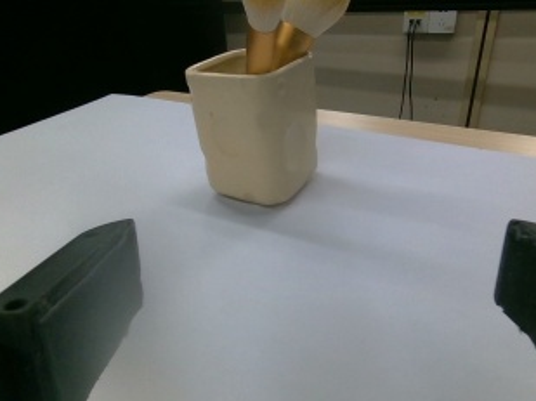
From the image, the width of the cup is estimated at 9.6 centimeters.
